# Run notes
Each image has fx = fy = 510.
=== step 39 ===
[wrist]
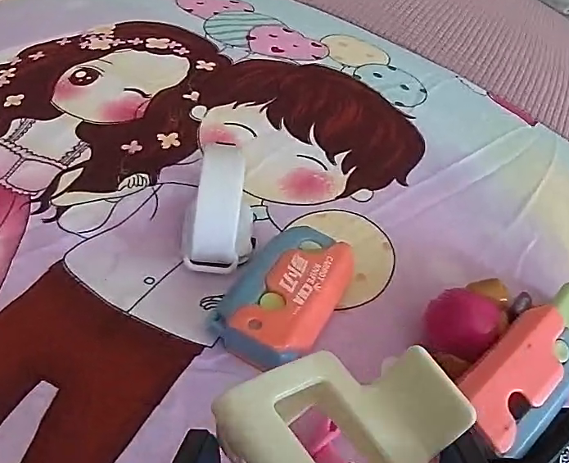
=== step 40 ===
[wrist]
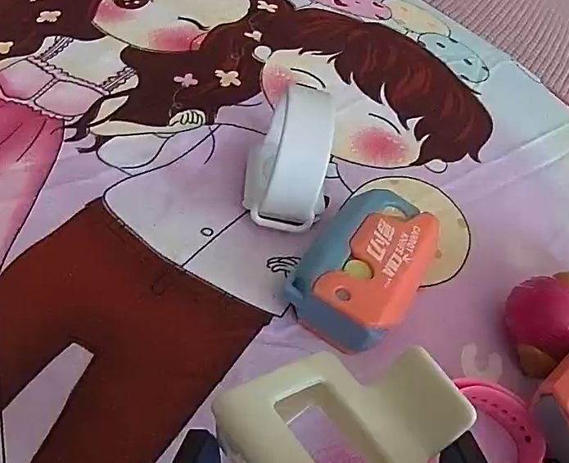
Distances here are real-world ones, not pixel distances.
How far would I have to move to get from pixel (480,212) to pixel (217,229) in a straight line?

0.133 metres

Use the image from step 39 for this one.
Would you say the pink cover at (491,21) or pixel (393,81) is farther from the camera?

the pink cover at (491,21)

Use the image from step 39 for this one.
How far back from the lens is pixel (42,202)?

0.236 metres

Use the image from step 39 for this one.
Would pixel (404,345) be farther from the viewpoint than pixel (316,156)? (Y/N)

N

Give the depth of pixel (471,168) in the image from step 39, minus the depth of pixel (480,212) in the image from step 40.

0.080 metres

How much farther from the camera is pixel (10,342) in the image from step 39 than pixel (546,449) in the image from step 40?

0.029 metres

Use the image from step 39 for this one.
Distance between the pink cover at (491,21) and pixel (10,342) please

0.596 metres

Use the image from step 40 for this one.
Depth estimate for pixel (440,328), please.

0.193 metres

